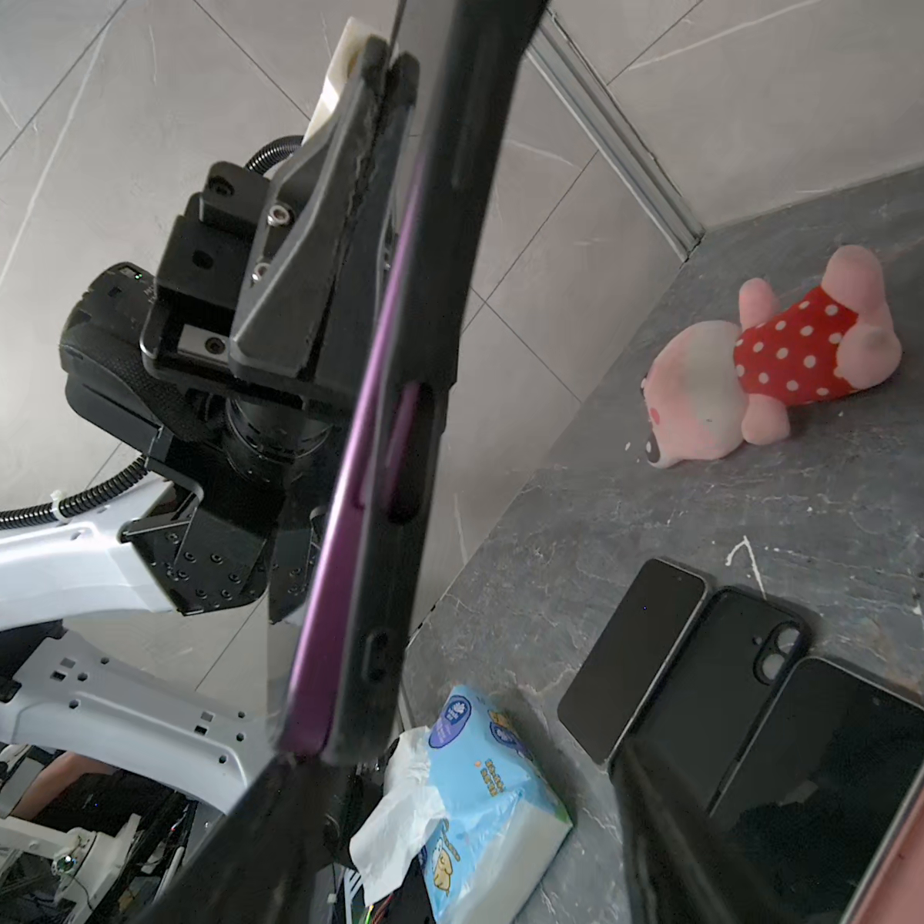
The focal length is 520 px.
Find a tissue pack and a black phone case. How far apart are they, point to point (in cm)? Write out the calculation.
Tissue pack: at (487, 855), depth ~ 33.7 cm
Black phone case: at (697, 723), depth ~ 33.0 cm
Difference in the image plane ~ 15.8 cm
Depth difference = 33.7 - 33.0 = 0.7 cm
Distance = sqrt(difference in the image plane**2 + depth difference**2) = sqrt(15.8**2 + 0.7**2) = 15.8 cm
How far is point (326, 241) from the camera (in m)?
0.127
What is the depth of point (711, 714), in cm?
32.7
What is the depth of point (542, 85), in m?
0.702
